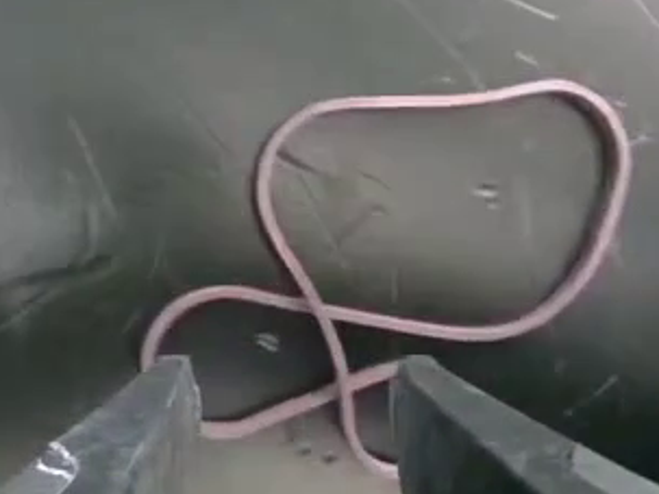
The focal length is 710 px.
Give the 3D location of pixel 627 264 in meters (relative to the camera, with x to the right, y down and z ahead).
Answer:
(0.065, 0.004, 0.165)

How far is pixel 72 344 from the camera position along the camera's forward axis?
0.440ft

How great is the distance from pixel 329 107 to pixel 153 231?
0.140ft

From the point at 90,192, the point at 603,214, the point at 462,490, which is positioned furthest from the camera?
the point at 603,214

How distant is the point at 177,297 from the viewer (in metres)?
0.14

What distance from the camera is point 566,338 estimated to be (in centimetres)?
16.3

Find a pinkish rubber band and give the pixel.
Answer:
(429,242)

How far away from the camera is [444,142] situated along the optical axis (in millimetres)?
151

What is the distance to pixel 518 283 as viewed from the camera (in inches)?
6.24

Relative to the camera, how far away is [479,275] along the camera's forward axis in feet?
0.51

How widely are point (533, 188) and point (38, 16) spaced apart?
106 millimetres

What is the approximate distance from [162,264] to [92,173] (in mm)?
22

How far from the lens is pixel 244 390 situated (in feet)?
0.47

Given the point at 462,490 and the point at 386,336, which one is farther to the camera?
the point at 386,336

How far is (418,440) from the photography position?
9.5 centimetres

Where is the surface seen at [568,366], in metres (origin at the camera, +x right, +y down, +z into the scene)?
(0.053, 0.027, 0.164)

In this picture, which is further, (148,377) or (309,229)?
(309,229)

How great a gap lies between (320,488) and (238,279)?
4.9 cm
